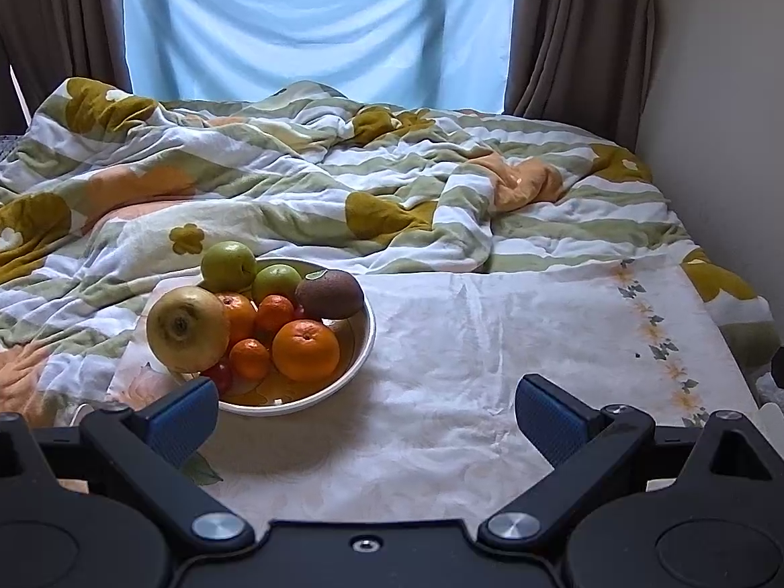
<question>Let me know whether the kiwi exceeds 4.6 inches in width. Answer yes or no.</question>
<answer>No</answer>
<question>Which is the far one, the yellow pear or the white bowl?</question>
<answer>white bowl</answer>
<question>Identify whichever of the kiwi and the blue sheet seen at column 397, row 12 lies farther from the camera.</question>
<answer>blue sheet</answer>
